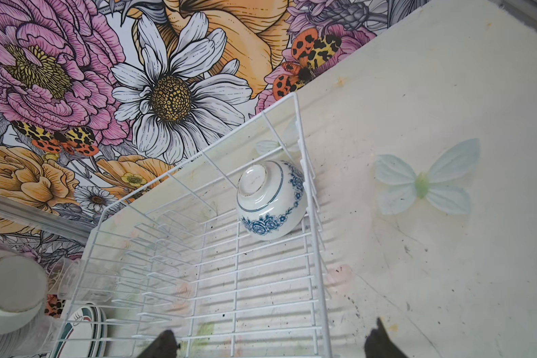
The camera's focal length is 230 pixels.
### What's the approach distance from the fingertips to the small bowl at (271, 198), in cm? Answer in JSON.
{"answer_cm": 20.0}

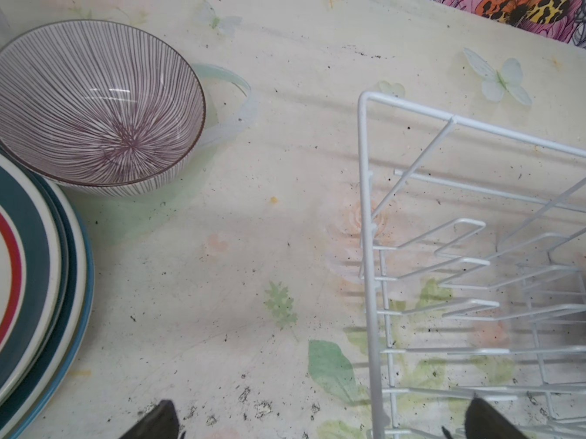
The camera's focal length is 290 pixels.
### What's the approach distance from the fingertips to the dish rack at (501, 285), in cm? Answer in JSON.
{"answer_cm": 18.5}

